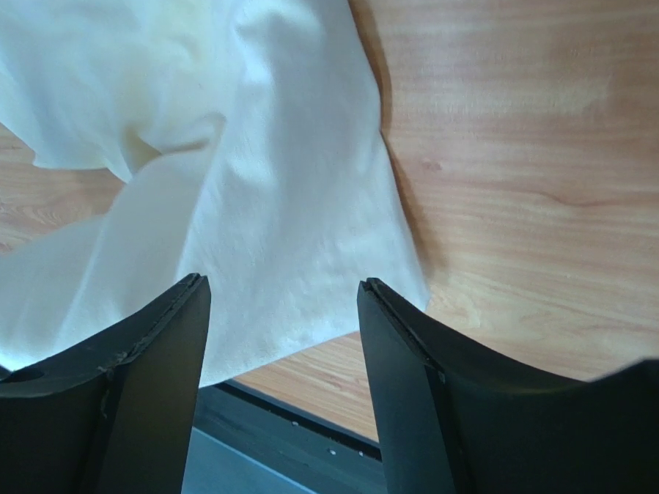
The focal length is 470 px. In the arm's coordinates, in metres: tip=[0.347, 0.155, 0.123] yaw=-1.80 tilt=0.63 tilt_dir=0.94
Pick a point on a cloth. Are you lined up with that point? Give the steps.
Cloth: pixel (179, 75)
Where the gripper would land, going straight down: (413, 144)
Error right in the image ≈ -0.146 m
Error up in the image ≈ 0.008 m
Image right, in the arm's axes = (cos(yaw), sin(yaw)) = (cos(-1.80), sin(-1.80)) = (-0.227, -0.974)
Image up, in the arm's axes = (-sin(yaw), cos(yaw)) = (0.974, -0.227)
Move = error right * image right + error up * image up = -0.146 * (-0.227, -0.974) + 0.008 * (0.974, -0.227) = (0.041, 0.140) m
New position = tip + move = (0.347, 0.155) + (0.041, 0.140) = (0.388, 0.295) m
Distance to move = sqrt(0.041^2 + 0.140^2) = 0.146 m
Lined up (within 0.02 m)? 0.146 >= 0.02, so no
